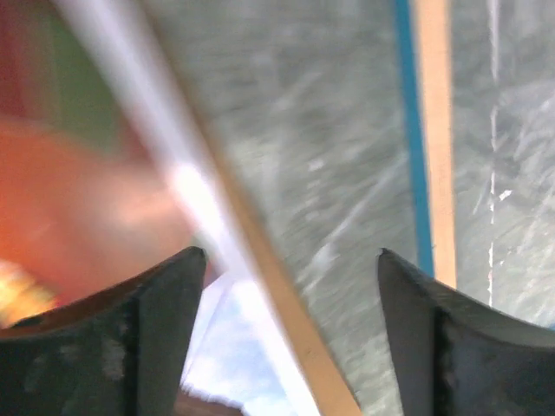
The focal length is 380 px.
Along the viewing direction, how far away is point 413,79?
17.5 centimeters.

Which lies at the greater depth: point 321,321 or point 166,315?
Point 321,321.

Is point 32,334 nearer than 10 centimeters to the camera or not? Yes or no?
Yes.

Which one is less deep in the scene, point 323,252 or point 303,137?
Point 303,137.

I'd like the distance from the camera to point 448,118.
18.9 centimeters.

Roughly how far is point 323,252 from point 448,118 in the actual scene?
10.1 centimeters.

